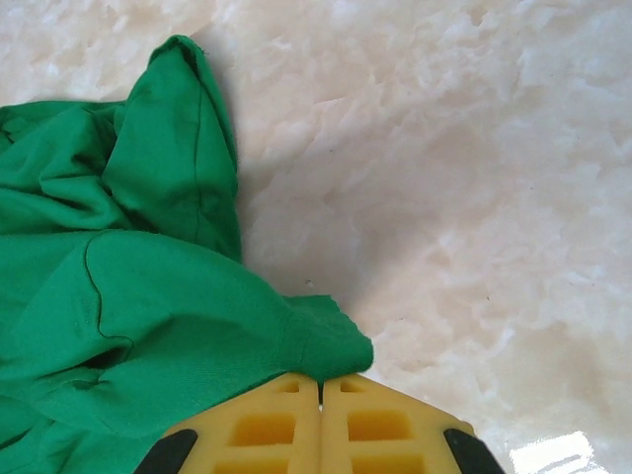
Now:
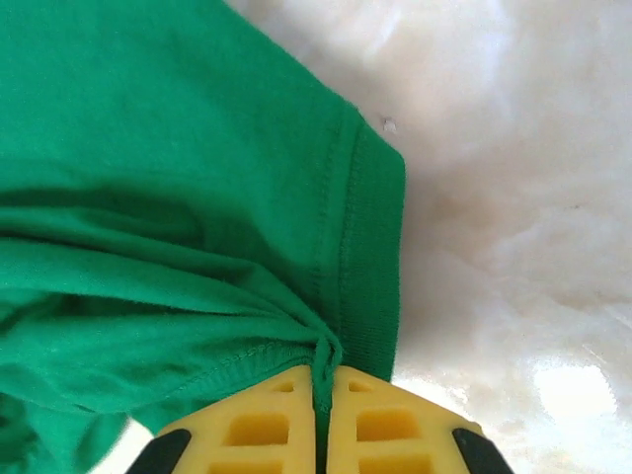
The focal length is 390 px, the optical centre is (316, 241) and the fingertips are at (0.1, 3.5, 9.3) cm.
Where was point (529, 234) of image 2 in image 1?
[383, 334]
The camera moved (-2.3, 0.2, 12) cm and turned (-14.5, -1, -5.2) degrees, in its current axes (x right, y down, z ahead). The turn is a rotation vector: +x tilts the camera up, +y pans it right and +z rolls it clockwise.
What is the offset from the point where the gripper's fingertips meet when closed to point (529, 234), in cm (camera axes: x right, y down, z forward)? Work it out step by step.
Match in image 1: (383, 334)
Lens distortion: small
Corrected for the turn = (383, 334) rotated by (14.5, 1, 5.2) degrees = (384, 240)
Shift in x = 384 - 529 = -145 px
Pixels from centre = 384 - 316 = 68 px
Depth = (focal length * move right - pixels from centre * move ahead) / shift = (390 * (-2.3) - 68 * 12) / (-145) = (-897 - 816) / (-145) = -1713 / (-145) = 11.8 cm
Right of the camera = (x - centre x) * depth / focal length = (529 - 316) * 11.8 / 390 = 6.4 cm
Down from the camera = (y - centre y) * depth / focal length = (234 - 241) * 11.8 / 390 = -0.2 cm
Offset = (right, down, depth) - fingertips = (6.4, -0.2, 11.8) - (0.1, 3.5, 9.3) = (6.3, -3.7, 2.5) cm
Would the fingertips close on that exact spot? no
